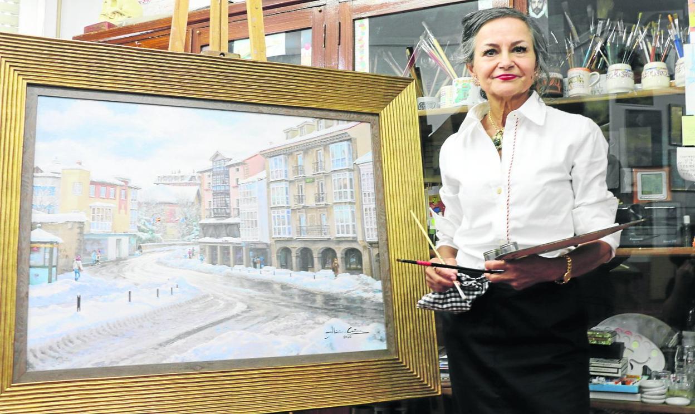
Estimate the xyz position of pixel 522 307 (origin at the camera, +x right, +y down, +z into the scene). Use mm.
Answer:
(361, 208, 1171)

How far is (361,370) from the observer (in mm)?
1272

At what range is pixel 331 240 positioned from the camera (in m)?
1.34

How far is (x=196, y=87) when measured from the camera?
1.24 metres

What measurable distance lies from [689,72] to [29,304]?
166 centimetres

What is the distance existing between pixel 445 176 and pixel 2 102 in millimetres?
948

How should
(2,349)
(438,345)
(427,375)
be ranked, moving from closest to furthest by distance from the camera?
(2,349) → (427,375) → (438,345)

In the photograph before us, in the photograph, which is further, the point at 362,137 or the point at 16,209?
the point at 362,137

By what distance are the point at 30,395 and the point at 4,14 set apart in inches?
95.7

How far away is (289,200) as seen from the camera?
1331 mm

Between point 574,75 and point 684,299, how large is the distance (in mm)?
682

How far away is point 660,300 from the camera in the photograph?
1.56m

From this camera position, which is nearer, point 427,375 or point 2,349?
point 2,349

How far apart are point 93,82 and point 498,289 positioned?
37.0 inches

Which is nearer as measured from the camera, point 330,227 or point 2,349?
point 2,349

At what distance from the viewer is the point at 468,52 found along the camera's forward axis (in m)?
1.33

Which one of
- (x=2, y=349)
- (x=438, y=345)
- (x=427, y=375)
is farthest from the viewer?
(x=438, y=345)

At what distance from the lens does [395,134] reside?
4.58 feet

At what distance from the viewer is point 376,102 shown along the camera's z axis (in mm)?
1386

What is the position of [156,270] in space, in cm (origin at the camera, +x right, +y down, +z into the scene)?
(-41, 14, 121)

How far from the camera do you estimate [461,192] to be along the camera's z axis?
128 cm

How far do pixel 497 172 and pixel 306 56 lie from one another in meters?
0.93

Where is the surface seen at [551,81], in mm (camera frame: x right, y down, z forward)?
(577, -355, 1605)
